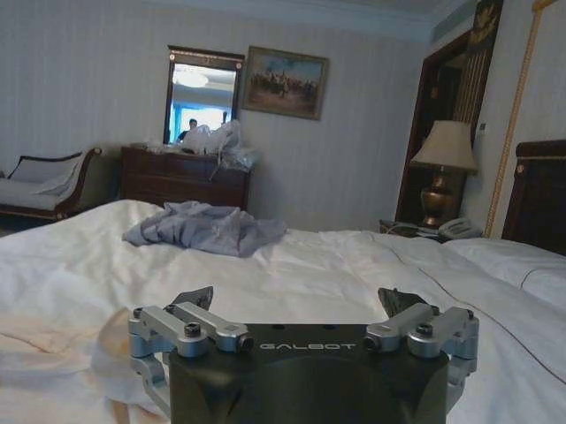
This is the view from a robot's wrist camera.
* **pixel <532, 188> range from camera:** 6 feet
* **pixel <496, 241>/pixel <496, 166> closer to camera:** pixel <496, 241>
* **pixel <235, 102> depth (from camera):** 11 feet
* **pixel <150, 72> depth estimate:** 11 feet
* **pixel <195, 41> range from camera:** 11 feet
* **measured depth of pixel <467, 180>:** 8 feet
* **Distance (pixel <195, 41>, pixel <150, 72>):** 2 feet
